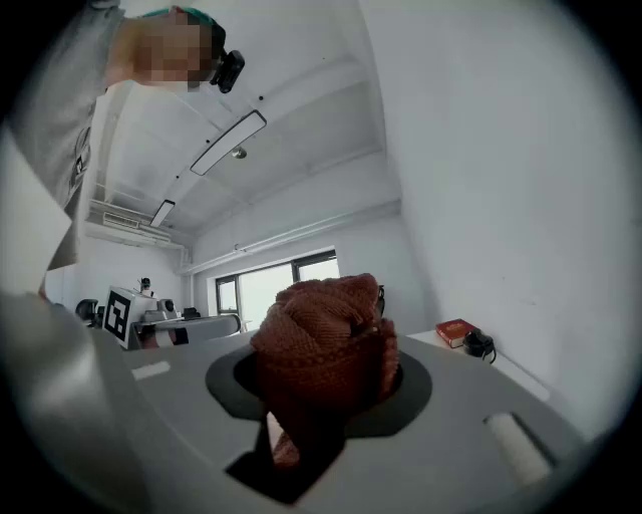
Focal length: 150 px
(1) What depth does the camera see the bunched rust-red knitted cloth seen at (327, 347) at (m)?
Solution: 0.07 meters
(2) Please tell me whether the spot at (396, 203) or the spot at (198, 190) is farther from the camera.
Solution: the spot at (198, 190)
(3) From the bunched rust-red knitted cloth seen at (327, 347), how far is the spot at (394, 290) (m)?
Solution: 2.18 meters
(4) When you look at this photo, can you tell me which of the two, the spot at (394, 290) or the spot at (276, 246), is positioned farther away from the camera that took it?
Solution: the spot at (276, 246)
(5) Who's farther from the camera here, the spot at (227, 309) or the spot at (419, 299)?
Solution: the spot at (227, 309)
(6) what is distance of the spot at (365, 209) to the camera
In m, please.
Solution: 1.89 meters
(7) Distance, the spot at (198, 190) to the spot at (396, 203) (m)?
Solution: 3.68 meters
